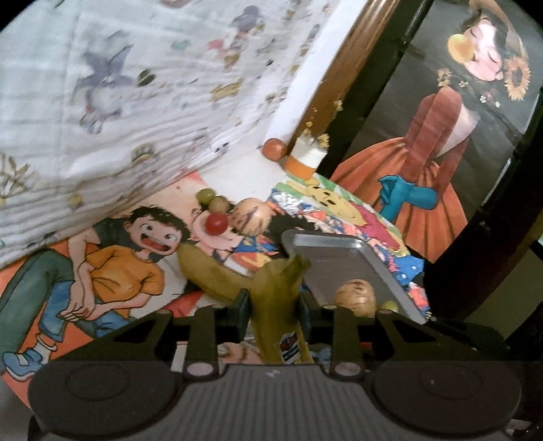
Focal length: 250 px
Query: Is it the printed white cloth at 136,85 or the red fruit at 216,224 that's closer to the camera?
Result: The nearer one is the printed white cloth.
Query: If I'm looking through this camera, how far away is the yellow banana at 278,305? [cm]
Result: Approximately 12.4 cm.
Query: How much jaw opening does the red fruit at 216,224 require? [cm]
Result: Around 2.9 cm across.
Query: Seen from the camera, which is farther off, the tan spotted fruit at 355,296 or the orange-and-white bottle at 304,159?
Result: The orange-and-white bottle is the more distant one.
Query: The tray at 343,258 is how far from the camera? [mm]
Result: Approximately 408 mm.
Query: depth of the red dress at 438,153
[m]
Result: That's 0.755 m.
